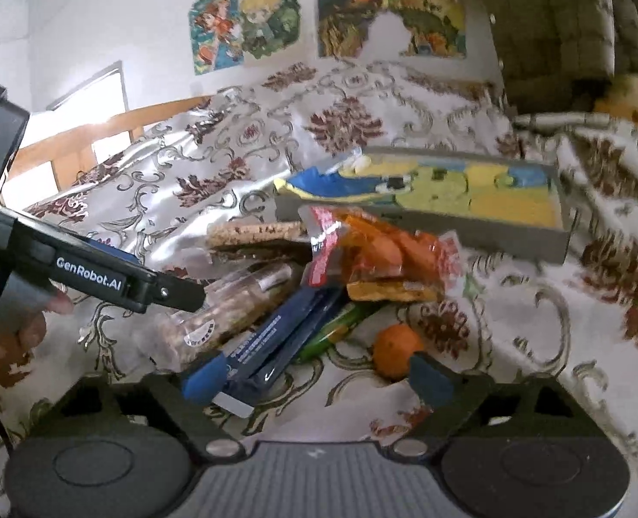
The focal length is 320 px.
Comparing how far point (88,267) and the orange packet seen at (382,250) are from the camera, the farther is the orange packet seen at (382,250).
Point (353,417) appears at a camera distance of 136 mm.
Measured point to point, the orange ball seen at (395,349) and the orange packet seen at (382,250) are 74 mm apart.
As far as I can tell, the orange ball seen at (395,349) is 185 mm from the camera.
The distance from the camera to point (282,228) is 313 mm.
As far as I can tell, point (467,508) is 35 mm from the camera.
The z-distance from the camera to point (497,138) is 540 mm.
Measured from the camera, point (475,434) is 53 mm away.
